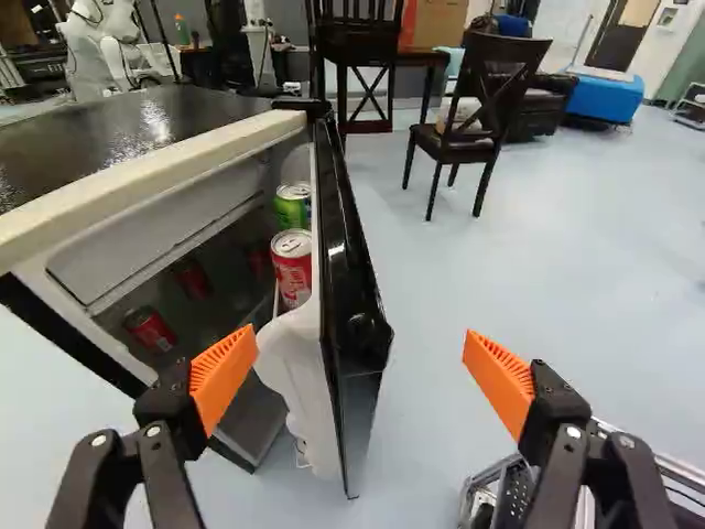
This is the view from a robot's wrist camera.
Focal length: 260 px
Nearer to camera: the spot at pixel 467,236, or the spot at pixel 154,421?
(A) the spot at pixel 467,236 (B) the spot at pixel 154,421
B
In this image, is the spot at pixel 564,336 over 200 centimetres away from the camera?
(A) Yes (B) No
B
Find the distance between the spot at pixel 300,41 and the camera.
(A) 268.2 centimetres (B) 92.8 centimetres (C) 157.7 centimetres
A
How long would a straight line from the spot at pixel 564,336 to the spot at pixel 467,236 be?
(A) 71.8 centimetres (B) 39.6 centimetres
A
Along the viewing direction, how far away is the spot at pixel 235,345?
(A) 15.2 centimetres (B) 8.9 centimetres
A
